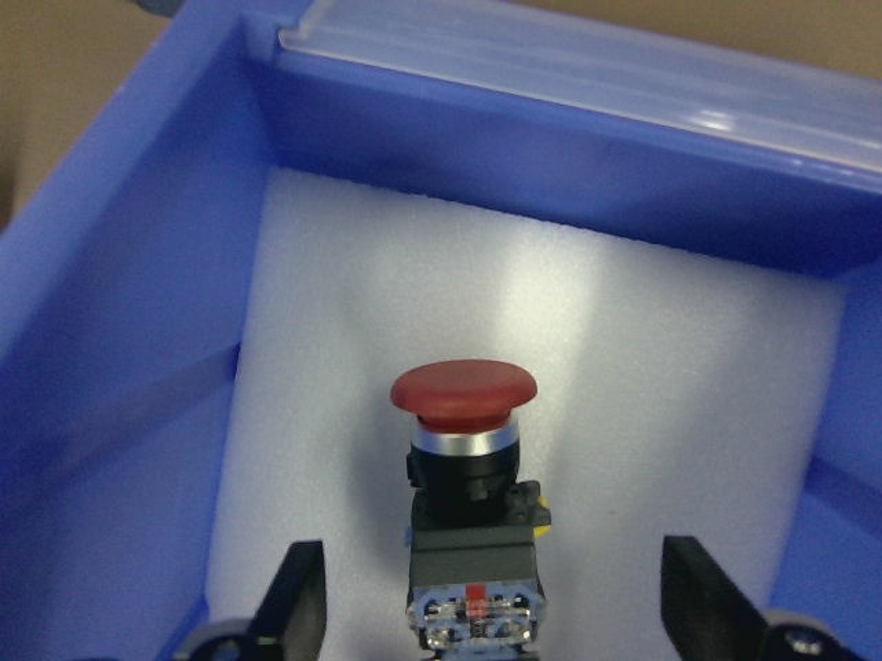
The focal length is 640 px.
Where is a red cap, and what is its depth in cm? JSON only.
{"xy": [458, 395], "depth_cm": 16.0}
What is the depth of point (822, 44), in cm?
20.8
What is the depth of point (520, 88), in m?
0.14
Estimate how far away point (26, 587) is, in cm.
10.3
